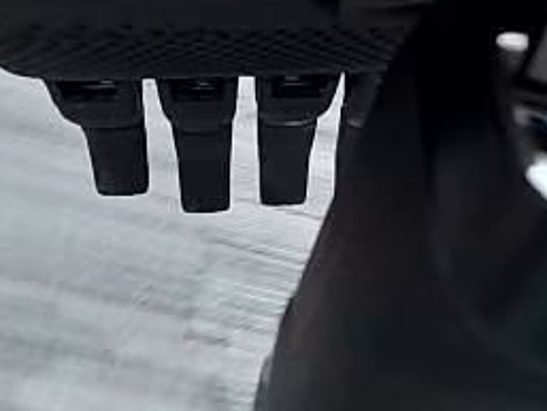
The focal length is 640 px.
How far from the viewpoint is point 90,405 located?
594mm

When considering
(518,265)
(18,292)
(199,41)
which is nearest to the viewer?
(518,265)

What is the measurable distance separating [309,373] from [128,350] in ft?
1.83

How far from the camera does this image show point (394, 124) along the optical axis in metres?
0.07

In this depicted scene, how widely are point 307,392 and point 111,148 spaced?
0.10 meters

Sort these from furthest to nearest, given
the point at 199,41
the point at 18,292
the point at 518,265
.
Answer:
the point at 18,292
the point at 199,41
the point at 518,265

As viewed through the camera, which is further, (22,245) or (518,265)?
(22,245)

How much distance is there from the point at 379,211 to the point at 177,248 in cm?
58.3

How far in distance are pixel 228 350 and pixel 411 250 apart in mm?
581

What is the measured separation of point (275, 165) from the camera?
16.8cm

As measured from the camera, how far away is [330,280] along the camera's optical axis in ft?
0.25

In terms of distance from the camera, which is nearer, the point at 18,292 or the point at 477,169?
the point at 477,169

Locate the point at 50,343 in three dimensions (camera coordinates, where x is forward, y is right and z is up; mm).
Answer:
(597, -204, -124)

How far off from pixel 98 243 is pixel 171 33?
22.62 inches

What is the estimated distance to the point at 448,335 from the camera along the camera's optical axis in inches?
2.48

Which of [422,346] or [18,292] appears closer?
[422,346]

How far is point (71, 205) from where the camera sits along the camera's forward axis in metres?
0.62

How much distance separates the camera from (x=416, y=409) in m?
0.07

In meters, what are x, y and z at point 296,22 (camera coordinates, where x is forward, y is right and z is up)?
(0.069, 0.003, 0.020)

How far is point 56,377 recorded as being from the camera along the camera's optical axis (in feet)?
1.94

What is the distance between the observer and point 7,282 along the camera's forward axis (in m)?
0.60

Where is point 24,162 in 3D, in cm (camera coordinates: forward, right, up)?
(62.4, -24.5, 4.2)
